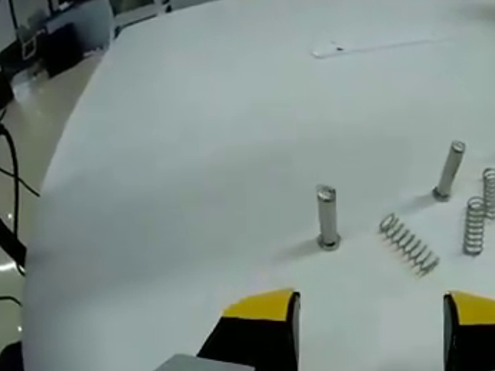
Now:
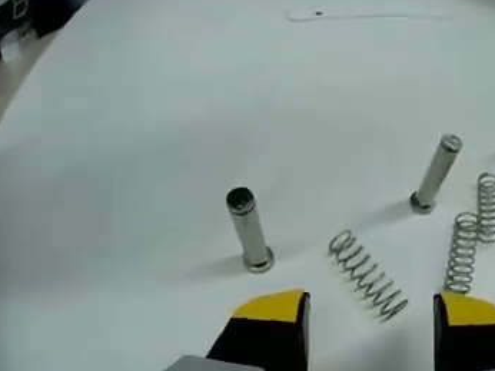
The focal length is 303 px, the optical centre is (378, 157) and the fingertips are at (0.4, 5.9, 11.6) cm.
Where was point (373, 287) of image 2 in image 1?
[413, 252]
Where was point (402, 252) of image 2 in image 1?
[431, 228]
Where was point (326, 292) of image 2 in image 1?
[380, 258]
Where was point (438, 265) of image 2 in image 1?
[457, 235]
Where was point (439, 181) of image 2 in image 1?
[452, 176]
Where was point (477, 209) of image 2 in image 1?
[483, 194]
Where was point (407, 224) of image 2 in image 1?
[432, 209]
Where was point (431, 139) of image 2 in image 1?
[444, 146]
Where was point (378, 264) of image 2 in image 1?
[415, 235]
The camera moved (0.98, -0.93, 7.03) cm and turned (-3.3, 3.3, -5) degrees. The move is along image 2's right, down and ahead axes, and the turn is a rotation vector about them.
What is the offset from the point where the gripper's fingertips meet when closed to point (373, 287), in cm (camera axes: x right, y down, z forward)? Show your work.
Match in image 1: (413, 252)
Lens distortion: too large to triangulate
Estimated depth ≈ 15.1 cm
Right of the camera ≈ -0.3 cm
Down from the camera ≈ 6.9 cm
From the fingertips = (right, down, depth) - fingertips = (-0.3, 6.9, 15.1) - (0.4, 5.9, 11.6) = (-0.7, 1.0, 3.5) cm
Between the fingers? no
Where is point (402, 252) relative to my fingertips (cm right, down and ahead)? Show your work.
Match in image 1: (431, 228)
Lens distortion: small
With the camera's turn undone = (431, 228) rotated by (3.3, -3.3, 5) degrees = (407, 213)
Shift in y = 213 - 252 = -39 px
Pixels from centre = 213 - 157 = 56 px
Depth = (focal length * move down - pixels from centre * move ahead) / shift = (303 * (-0.93) - 56 * 7.03) / (-39) = (-281.79 - 393.68) / (-39) = -675.47 / (-39) = 17.3 cm
Right of the camera ≈ 1.4 cm
Down from the camera ≈ 5.6 cm
From the fingertips = (right, down, depth) - fingertips = (1.4, 5.6, 17.3) - (0.4, 5.9, 11.6) = (1.0, -0.3, 5.7) cm
Between the fingers? no
